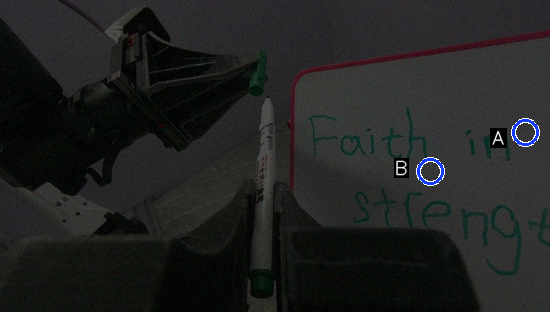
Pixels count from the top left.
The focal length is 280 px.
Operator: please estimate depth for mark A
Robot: 9.1 inches
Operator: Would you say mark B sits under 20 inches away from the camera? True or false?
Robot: true
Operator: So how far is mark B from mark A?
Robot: 3.1 inches
